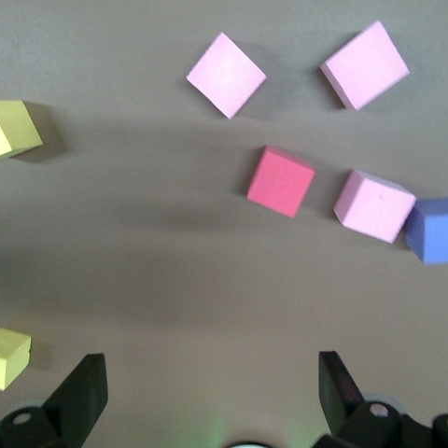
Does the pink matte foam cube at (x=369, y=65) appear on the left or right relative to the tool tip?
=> right
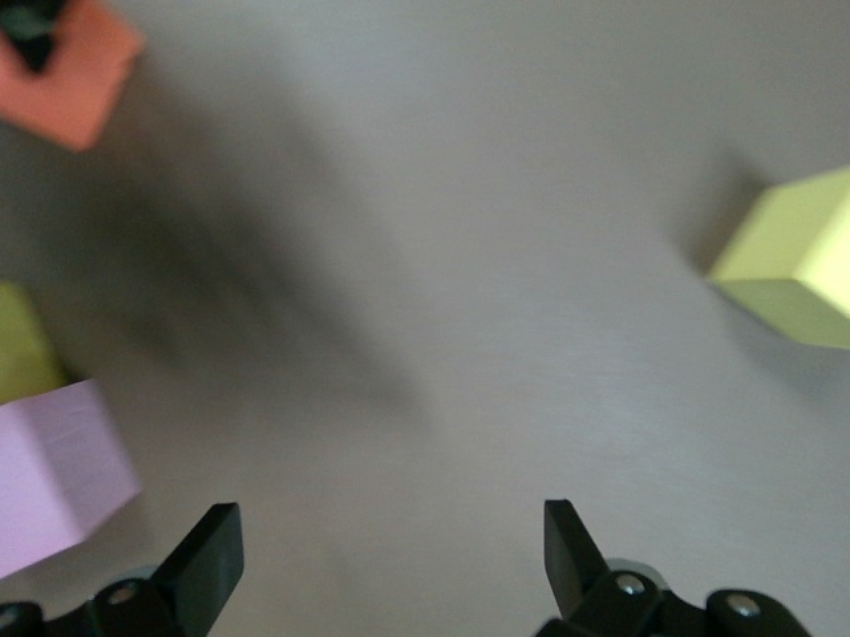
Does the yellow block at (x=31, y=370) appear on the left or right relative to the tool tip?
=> left
